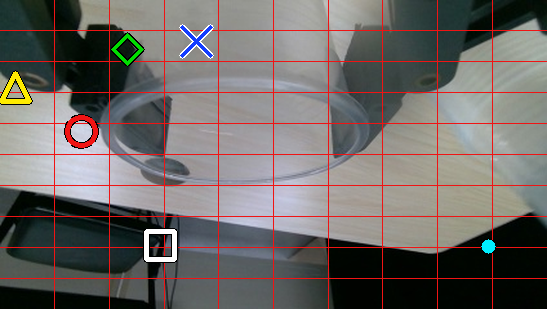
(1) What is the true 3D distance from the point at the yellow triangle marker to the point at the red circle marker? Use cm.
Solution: 5.6
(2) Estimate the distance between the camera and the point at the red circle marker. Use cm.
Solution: 25.2
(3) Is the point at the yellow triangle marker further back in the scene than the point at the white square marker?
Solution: No
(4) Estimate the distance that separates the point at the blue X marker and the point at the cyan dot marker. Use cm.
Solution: 101.1
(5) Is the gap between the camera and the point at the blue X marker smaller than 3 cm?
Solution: No
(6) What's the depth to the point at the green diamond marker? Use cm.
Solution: 8.4
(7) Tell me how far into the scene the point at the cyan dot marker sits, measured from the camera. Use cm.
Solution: 79.8
